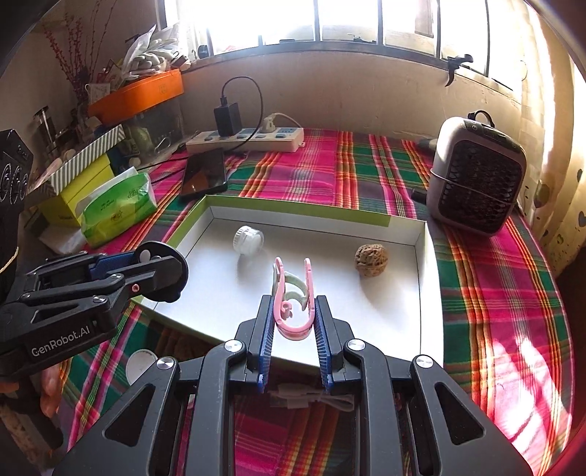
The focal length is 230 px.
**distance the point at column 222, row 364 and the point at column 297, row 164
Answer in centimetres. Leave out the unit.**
33.1

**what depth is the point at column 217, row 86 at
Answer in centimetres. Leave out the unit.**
45.5

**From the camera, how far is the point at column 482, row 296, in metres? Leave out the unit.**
0.164

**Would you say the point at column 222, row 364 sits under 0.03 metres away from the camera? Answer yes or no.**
no

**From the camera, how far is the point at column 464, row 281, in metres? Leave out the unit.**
0.178

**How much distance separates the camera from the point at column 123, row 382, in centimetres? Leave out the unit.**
13.2

